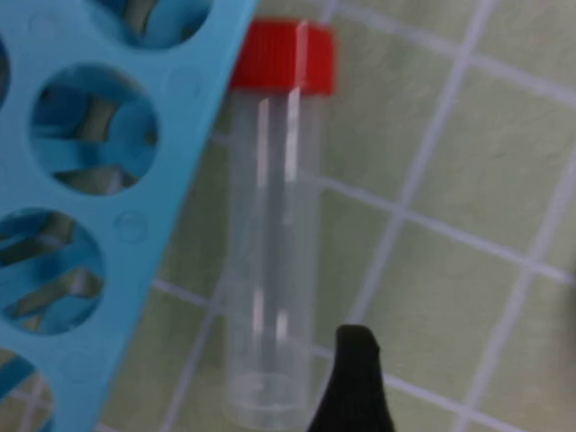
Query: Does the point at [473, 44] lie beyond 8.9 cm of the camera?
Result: Yes
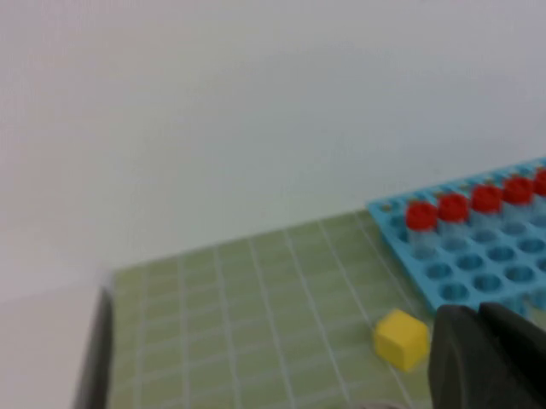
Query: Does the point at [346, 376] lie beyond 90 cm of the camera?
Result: No
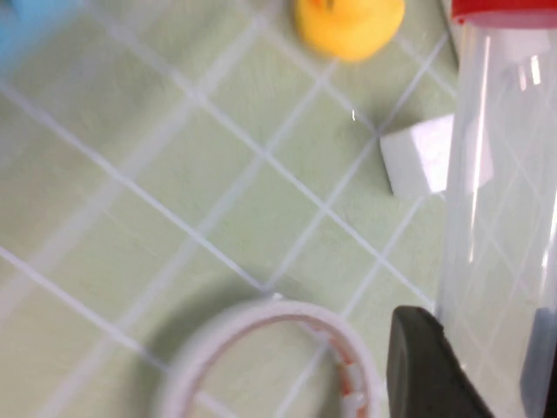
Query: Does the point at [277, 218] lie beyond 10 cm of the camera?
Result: Yes
